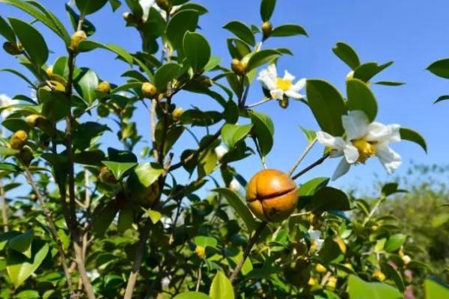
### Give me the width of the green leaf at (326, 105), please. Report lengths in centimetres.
2.4 cm

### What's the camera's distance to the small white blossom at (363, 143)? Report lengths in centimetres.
53.2 cm

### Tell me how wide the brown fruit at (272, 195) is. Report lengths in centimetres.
3.9 cm

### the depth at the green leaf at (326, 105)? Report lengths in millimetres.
524 mm

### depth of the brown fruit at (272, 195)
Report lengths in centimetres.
54.6 cm

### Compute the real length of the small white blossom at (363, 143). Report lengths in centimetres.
6.0 cm

